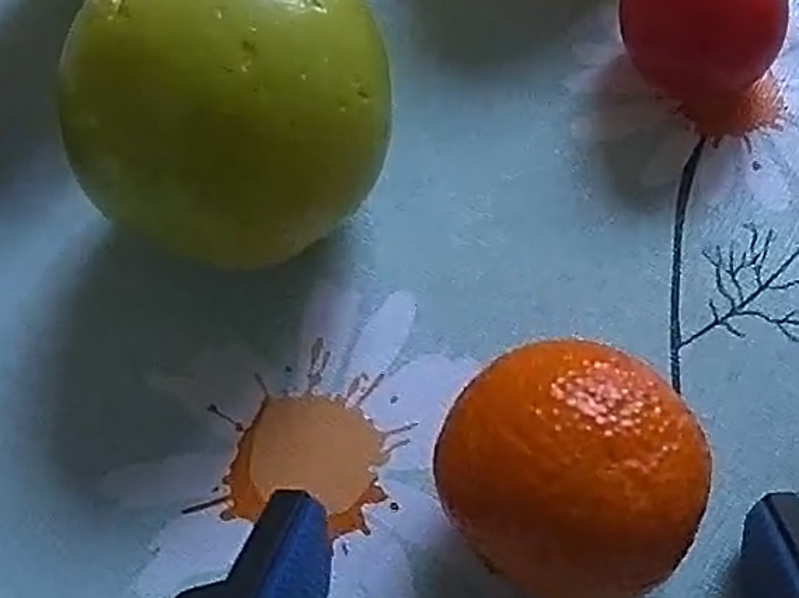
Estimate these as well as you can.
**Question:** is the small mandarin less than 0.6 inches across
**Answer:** nope

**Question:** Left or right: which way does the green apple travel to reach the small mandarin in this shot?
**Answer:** right

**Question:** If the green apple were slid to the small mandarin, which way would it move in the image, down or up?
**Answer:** down

